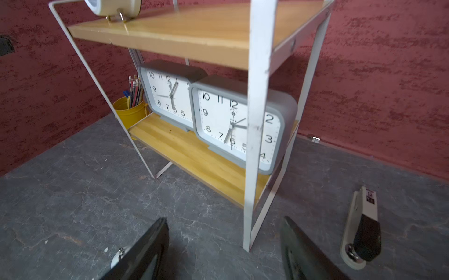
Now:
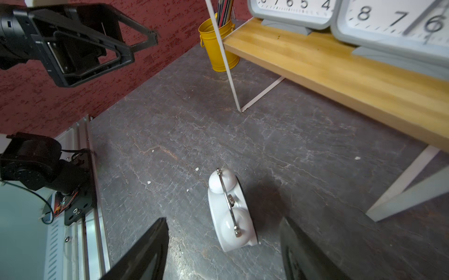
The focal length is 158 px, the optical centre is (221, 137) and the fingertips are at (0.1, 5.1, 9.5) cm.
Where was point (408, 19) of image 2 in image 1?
[224, 136]
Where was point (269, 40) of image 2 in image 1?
[163, 133]
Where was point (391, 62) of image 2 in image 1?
[223, 156]
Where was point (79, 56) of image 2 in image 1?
out of view
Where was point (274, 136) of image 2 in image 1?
[183, 198]
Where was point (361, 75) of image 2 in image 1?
[210, 164]
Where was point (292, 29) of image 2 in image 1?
[178, 125]
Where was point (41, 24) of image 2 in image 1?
out of view
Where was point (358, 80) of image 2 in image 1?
[208, 167]
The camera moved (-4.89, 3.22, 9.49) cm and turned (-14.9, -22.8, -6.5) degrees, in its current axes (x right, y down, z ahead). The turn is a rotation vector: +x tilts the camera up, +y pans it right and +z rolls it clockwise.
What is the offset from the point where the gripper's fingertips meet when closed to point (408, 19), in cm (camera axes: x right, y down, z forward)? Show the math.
Match in image 1: (224, 136)
Lens distortion: small
Corrected for the turn = (224, 136) rotated by (14.9, 22.8, 6.5) degrees = (295, 96)
Shift in x = 295 − 408 = -113 px
Pixels from centre = 295 − 221 = 74 px
Depth = (focal length × move right − pixels from centre × move ahead) ÷ shift = (158 × (-4.89) − 74 × 9.49) ÷ (-113) = (-772.62 − 702.26) ÷ (-113) = -1474.88 ÷ (-113) = 13.1 cm
Right of the camera ≈ 15.6 cm
Down from the camera ≈ -9.1 cm
From the fingertips = (right, down, depth) − fingertips = (15.6, -9.1, 13.1) − (0.1, 5.1, 9.5) = (15.5, -14.2, 3.6) cm
Would the fingertips close on that exact spot? no
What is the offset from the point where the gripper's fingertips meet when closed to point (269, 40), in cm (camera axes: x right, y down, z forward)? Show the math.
Match in image 1: (163, 133)
Lens distortion: small, but non-square pixels can throw off triangulation
Estimated depth ≈ 22.4 cm
Right of the camera ≈ 6.8 cm
Down from the camera ≈ -12.9 cm
From the fingertips = (right, down, depth) − fingertips = (6.8, -12.9, 22.4) − (0.1, 5.1, 9.5) = (6.7, -18.0, 12.9) cm
Would the fingertips close on that exact spot? no
